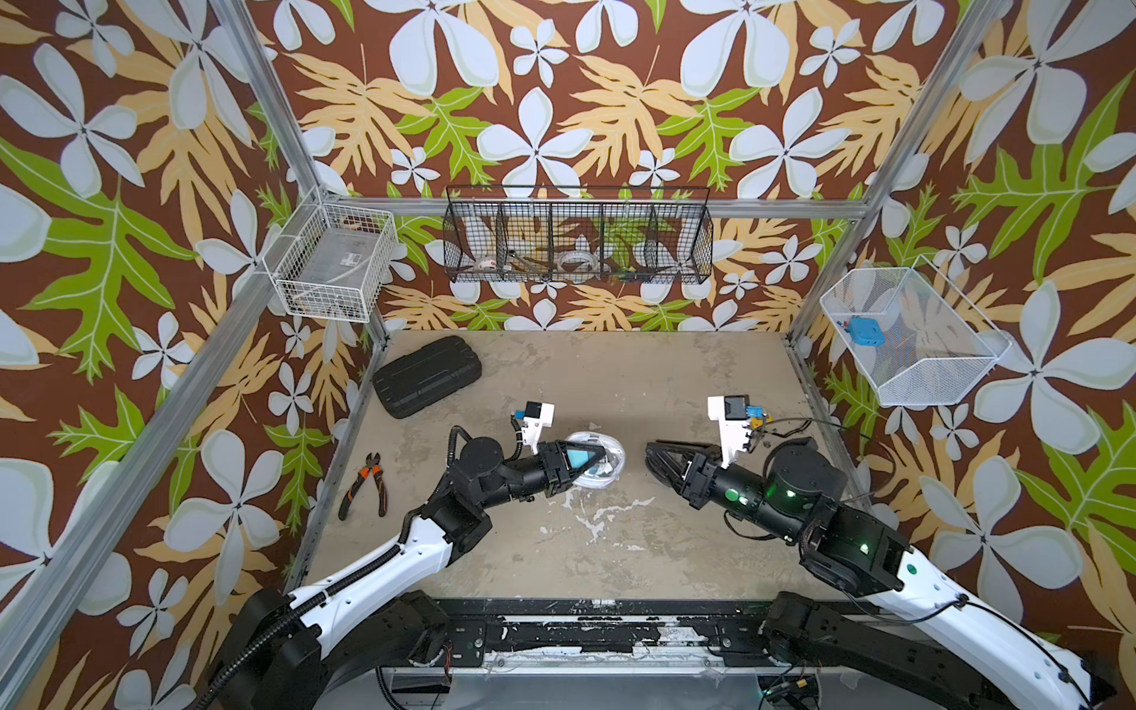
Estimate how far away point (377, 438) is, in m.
1.032
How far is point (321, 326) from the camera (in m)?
0.982
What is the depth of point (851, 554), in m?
0.455
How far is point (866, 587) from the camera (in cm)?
45.5
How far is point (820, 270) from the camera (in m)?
1.105
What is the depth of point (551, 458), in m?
0.628
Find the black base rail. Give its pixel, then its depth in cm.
(736, 632), 76.8 cm
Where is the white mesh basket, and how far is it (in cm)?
(918, 341), 83.1 cm
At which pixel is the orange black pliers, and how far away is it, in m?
(372, 460), 0.974 m
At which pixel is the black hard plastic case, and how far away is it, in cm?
(402, 386), 104.3 cm
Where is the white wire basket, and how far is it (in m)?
(328, 261), 0.869 m
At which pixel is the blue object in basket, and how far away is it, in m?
(868, 331), 0.870 m
